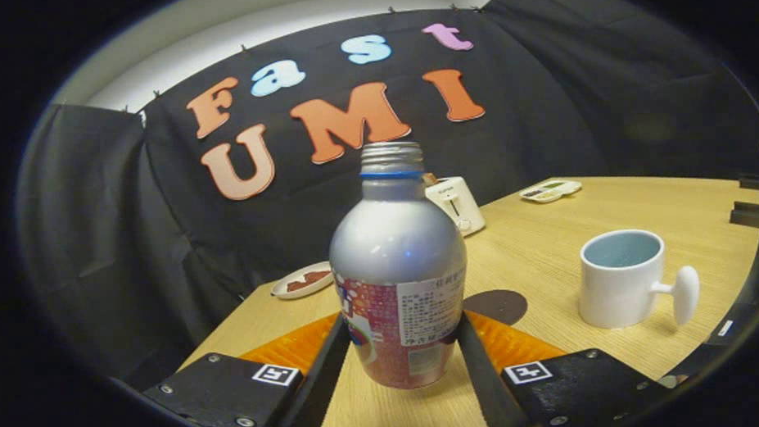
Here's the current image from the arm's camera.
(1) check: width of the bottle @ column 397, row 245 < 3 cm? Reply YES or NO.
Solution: NO
